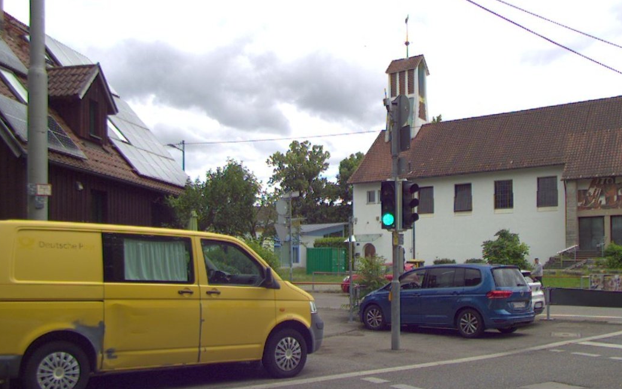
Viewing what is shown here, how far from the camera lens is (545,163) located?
45092mm

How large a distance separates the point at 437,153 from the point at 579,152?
11.5 metres

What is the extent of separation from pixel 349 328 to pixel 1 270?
30.2ft

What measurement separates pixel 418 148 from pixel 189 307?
47.5m

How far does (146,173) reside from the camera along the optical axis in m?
19.0

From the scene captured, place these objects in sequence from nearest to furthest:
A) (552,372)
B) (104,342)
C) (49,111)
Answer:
(104,342), (552,372), (49,111)

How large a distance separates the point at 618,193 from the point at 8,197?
1540 inches

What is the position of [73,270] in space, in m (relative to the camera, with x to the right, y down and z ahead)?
(-2.64, 0.81, 6.46)

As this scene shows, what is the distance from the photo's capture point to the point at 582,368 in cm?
828

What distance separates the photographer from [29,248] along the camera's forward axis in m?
6.28

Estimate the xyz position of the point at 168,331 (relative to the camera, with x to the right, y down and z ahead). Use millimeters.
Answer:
(-1717, 1592, 6964)

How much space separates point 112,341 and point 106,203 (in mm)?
11014

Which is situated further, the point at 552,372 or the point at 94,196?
the point at 94,196

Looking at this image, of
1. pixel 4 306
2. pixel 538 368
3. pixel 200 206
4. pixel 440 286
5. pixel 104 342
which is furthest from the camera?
pixel 200 206

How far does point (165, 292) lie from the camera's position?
23.0 feet

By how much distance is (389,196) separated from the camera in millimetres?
10863

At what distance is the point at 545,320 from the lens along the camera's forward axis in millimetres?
15123

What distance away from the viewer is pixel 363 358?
9237 millimetres

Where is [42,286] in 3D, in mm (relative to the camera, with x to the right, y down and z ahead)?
(-2886, 947, 6230)

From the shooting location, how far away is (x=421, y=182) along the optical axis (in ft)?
166

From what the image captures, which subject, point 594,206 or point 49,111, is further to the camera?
point 594,206

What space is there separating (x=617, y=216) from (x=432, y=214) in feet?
46.2
